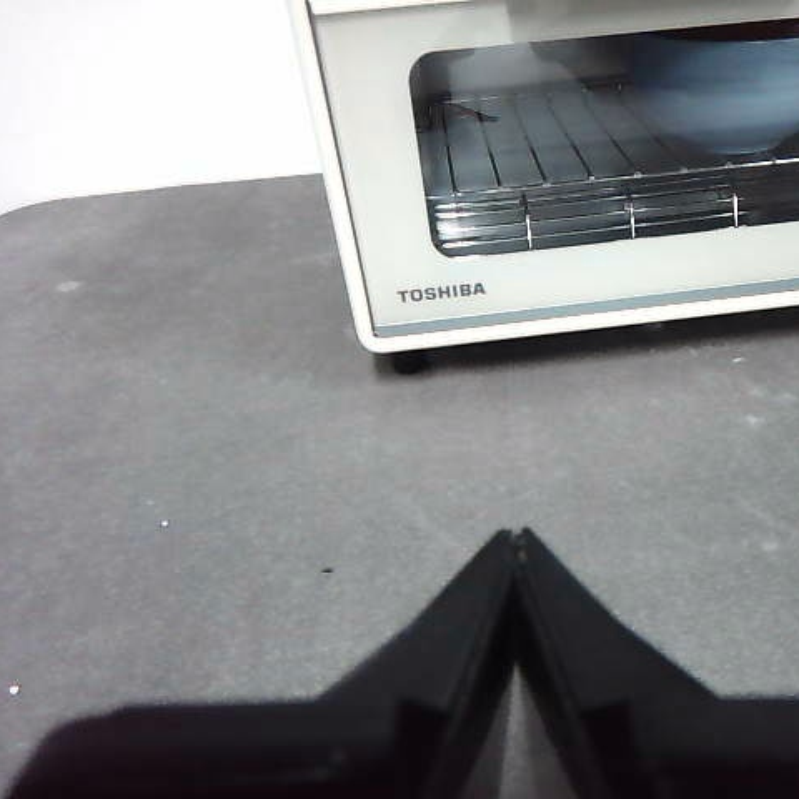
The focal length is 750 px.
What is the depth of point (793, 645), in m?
0.243
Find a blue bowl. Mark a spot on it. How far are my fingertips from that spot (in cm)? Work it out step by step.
Where the fingertips would meet: pixel (519, 582), depth ≈ 12.3 cm
Blue bowl: pixel (736, 99), depth ≈ 32.2 cm
Forward = object depth − fingertip depth = 32.2 − 12.3 = 19.9 cm
Right of the fingertips ≈ 9.4 cm
Down from the fingertips ≈ -15.8 cm
Distance = √(forward² + right² + down²) = √(19.9² + 9.4² + (-15.8)²) = 27.1 cm
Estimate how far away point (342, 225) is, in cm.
33.2
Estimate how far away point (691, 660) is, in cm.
24.0
